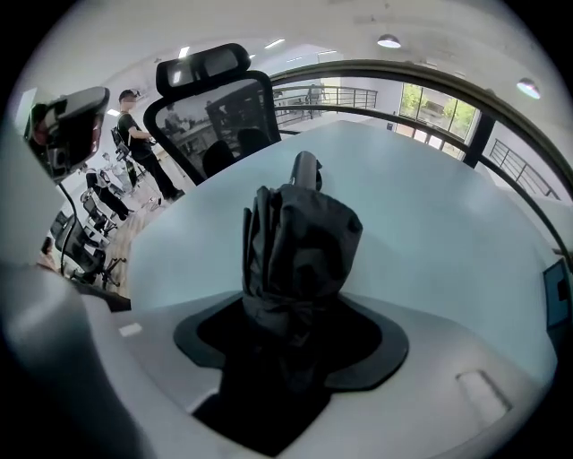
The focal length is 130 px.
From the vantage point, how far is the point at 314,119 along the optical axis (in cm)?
315.9

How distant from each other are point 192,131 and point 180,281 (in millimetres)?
514

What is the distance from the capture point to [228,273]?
0.127 m

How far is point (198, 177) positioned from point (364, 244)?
55.7 centimetres

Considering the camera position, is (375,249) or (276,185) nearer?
(375,249)

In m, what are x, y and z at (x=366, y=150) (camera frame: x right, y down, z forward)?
(0.177, -0.175, 0.267)

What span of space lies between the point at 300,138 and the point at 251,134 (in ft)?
0.889

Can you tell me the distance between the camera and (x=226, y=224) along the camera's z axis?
0.562ft

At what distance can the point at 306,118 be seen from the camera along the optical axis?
308.6 cm

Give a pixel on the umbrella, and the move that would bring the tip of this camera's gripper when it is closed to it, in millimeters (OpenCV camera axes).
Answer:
(301,238), offset (14, -45, -19)

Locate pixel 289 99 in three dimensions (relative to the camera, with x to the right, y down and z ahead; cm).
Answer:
(-3.1, -300.2, 254.4)

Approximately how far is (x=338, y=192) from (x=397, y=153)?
233 millimetres

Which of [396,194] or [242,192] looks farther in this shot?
[242,192]

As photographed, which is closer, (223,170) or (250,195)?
(250,195)

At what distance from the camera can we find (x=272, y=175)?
233 mm

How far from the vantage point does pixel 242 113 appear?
0.432 metres

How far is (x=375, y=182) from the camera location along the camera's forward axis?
189 millimetres

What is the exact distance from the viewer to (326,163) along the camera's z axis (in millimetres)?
240
